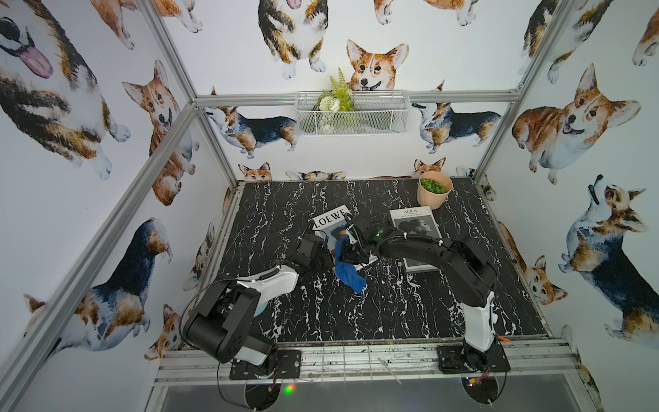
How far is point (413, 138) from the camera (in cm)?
112.2
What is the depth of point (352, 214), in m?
1.119
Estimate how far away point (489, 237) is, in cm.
103.3
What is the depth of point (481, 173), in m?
1.232
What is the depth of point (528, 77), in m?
0.892
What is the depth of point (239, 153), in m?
1.144
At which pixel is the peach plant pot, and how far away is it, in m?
(434, 188), 1.057 m
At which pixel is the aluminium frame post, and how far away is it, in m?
(517, 94), 0.936 m
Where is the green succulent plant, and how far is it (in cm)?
(432, 185), 106.2 cm
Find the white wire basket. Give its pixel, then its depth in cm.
(374, 112), 85.5 cm
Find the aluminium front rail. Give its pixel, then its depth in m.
(542, 357), 0.776 m
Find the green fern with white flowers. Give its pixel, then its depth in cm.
(339, 99), 83.2 cm
